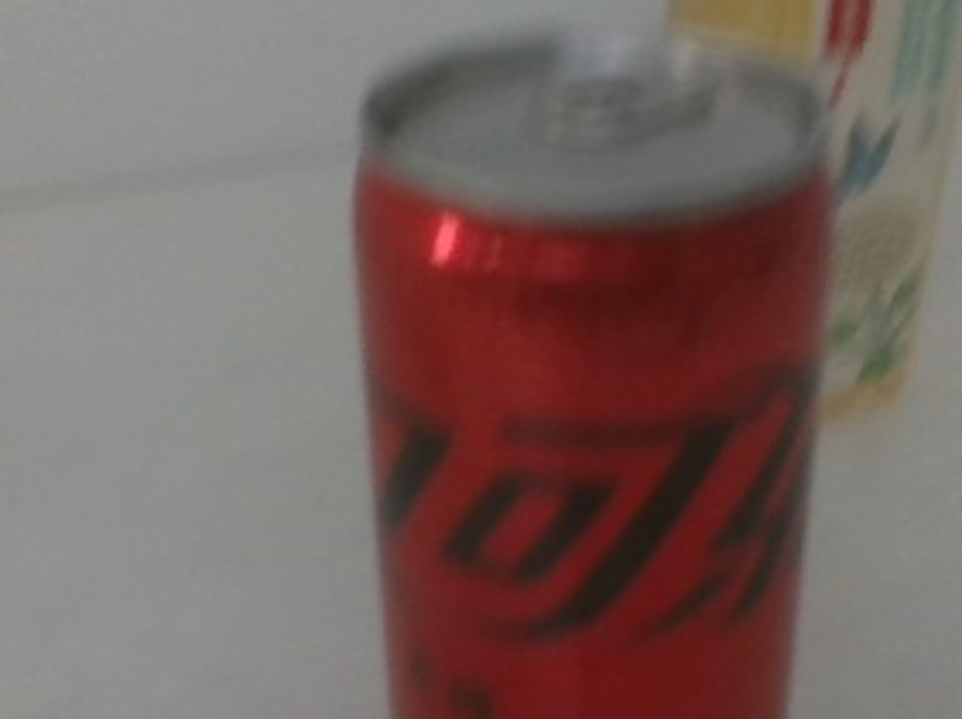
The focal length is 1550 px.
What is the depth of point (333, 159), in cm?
54.9
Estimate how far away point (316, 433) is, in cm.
39.4
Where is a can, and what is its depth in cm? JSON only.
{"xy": [590, 166], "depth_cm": 16.0}
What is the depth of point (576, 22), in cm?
57.1
